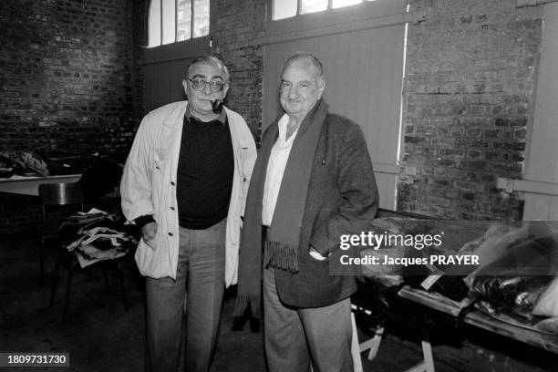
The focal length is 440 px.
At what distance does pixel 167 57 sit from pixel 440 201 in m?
4.55

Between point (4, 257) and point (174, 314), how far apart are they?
3.93 metres

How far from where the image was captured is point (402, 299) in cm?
205

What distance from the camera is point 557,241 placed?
2.08 metres

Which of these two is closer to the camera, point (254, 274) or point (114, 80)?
point (254, 274)

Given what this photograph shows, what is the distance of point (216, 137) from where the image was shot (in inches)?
92.7

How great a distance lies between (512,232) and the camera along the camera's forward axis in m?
2.25

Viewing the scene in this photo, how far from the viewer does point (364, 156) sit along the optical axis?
1868 mm

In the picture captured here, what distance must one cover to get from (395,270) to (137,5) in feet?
20.7

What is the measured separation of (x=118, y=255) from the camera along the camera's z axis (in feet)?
11.8

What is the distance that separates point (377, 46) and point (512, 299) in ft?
8.78

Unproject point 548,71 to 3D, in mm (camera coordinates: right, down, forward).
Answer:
(1816, -771, 2975)

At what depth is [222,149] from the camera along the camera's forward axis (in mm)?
2350

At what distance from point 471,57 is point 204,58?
215cm

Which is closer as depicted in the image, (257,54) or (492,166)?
(492,166)

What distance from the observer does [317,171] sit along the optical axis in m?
1.88

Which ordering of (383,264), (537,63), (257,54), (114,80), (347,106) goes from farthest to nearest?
(114,80), (257,54), (347,106), (537,63), (383,264)

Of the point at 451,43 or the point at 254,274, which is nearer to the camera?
the point at 254,274

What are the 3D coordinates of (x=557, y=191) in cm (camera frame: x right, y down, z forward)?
(191, 4, 303)

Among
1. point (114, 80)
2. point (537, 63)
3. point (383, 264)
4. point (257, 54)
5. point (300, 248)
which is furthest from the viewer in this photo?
point (114, 80)

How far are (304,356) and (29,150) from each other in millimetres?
5508

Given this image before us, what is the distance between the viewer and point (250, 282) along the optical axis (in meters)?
2.17

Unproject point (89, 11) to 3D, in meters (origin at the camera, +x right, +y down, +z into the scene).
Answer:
(-2.77, -2.55, 6.45)
